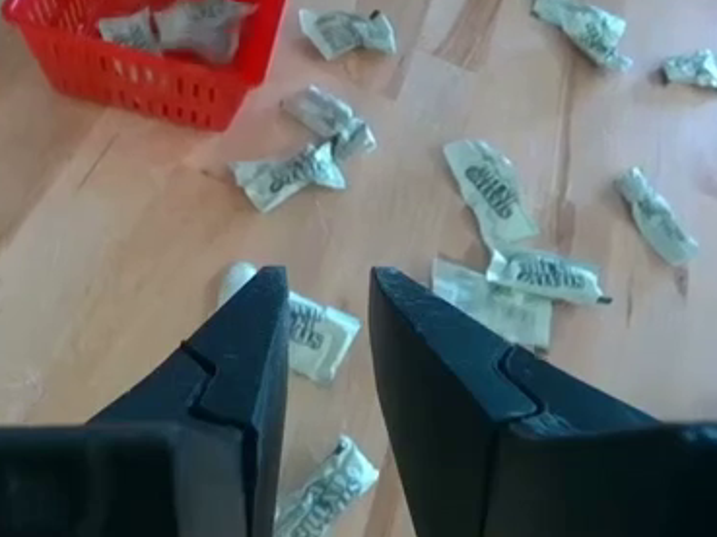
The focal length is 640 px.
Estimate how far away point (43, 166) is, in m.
0.29
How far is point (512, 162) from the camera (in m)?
0.34
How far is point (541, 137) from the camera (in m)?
0.36
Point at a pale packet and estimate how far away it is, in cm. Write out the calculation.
Position in the image: (677, 246)
Opposite edges: (622, 175), (687, 262)
Span in pixels = √((687 - 622)² + (262 - 175)²) = 109 px
True span ≈ 5.6 cm
Depth = focal length × true span / span in pixels = 640 × 5.6 / 109 = 32.9 cm
